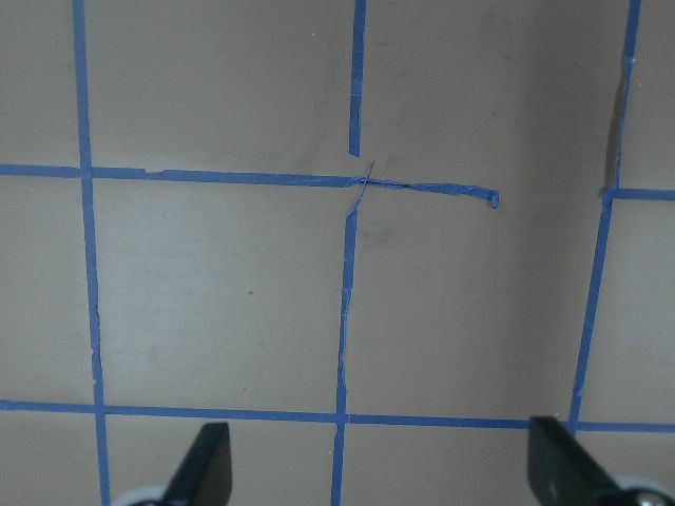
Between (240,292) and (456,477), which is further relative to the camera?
(456,477)

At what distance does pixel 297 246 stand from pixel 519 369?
25.4 centimetres

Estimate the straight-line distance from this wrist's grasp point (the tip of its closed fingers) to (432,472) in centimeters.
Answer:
40.5

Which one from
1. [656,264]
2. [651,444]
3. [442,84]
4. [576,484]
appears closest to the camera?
[576,484]

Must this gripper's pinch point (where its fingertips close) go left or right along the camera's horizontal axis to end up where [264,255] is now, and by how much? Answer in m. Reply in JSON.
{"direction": "left", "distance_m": 0.084}

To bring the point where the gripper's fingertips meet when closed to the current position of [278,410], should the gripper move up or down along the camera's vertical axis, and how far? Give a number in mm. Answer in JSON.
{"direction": "down", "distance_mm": 103}

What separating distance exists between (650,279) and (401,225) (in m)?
0.249

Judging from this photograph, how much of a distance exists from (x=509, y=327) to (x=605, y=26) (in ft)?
0.932

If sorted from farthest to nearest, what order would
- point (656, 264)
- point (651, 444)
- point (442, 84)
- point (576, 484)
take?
1. point (651, 444)
2. point (656, 264)
3. point (442, 84)
4. point (576, 484)

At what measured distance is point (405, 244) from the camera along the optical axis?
46.6 centimetres

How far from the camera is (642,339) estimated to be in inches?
19.14

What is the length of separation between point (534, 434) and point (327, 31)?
382 mm

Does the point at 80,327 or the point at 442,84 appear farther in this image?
the point at 80,327

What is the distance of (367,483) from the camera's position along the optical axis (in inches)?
20.40

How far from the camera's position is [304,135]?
1.459 feet

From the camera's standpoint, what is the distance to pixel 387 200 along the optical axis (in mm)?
457

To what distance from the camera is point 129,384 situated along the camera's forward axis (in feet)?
1.625

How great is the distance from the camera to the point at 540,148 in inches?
17.62

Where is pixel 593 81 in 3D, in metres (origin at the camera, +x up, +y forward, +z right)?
(0.153, 0.435, 0.226)

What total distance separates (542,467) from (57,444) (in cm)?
53.1

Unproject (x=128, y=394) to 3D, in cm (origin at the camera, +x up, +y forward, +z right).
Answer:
(-14.4, 49.8, -21.5)

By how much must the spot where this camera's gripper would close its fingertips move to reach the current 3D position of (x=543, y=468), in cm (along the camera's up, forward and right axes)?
(-0.2, -2.6, 4.4)

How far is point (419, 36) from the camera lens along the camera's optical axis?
42.7 centimetres

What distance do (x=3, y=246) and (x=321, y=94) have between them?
33.3 centimetres

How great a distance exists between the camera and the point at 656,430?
506mm

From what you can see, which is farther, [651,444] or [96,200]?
[651,444]

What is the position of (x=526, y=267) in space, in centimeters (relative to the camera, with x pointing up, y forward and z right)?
(-1.4, 47.1, 17.9)
